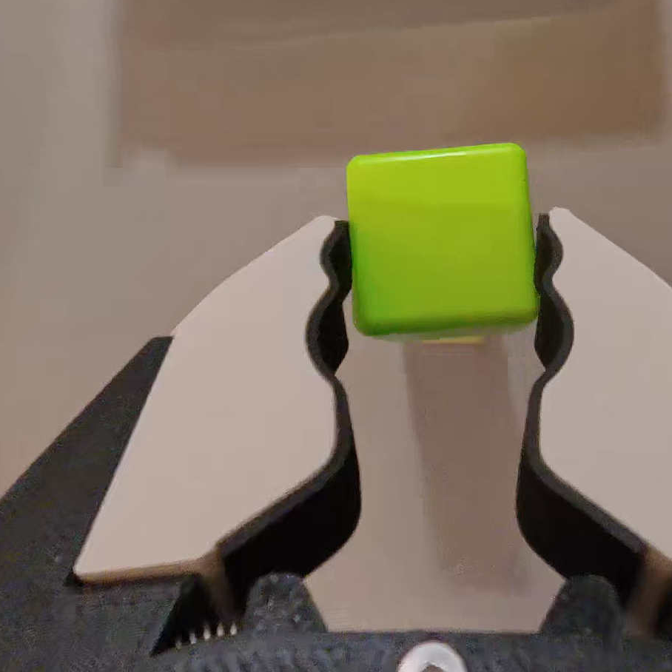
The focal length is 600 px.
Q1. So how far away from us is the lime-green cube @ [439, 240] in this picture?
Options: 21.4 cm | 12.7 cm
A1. 12.7 cm

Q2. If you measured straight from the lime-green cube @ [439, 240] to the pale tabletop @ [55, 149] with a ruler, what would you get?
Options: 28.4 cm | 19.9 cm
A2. 28.4 cm

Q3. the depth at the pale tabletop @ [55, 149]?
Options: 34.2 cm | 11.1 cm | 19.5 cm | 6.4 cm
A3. 34.2 cm

